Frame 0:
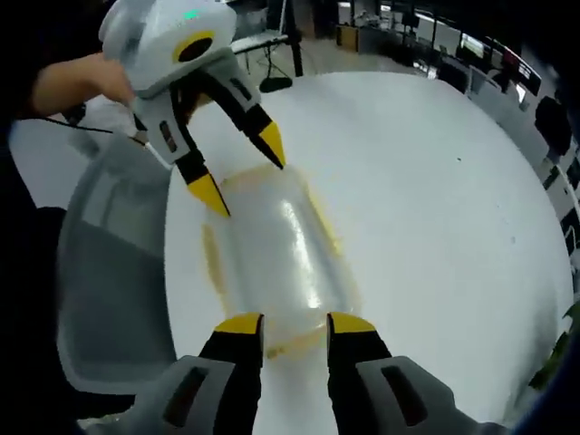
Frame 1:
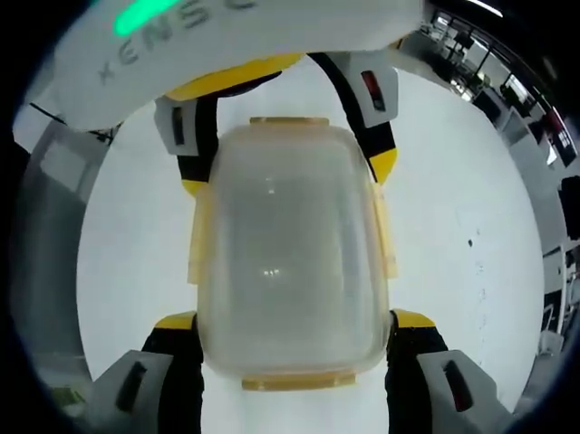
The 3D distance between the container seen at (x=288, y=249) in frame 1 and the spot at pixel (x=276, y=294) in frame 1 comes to 2.7 cm.
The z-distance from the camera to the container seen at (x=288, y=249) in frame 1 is 11.0 cm.
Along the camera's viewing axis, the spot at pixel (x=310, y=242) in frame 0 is 24.0 cm out.
